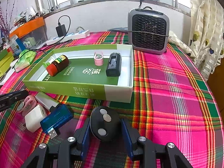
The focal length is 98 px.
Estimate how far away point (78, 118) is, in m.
0.14
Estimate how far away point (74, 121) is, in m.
0.14
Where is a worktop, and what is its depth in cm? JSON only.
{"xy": [177, 92], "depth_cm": 14.9}
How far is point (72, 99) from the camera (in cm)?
16.3
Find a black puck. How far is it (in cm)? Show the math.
Pixel: (104, 125)
Edges: (91, 114), (117, 132)
Span in pixels = √((117 - 91)² + (132 - 114)²) = 32 px
True span ≈ 3.7 cm
Depth = focal length · true span / span in pixels = 98 · 3.7 / 32 = 11.3 cm
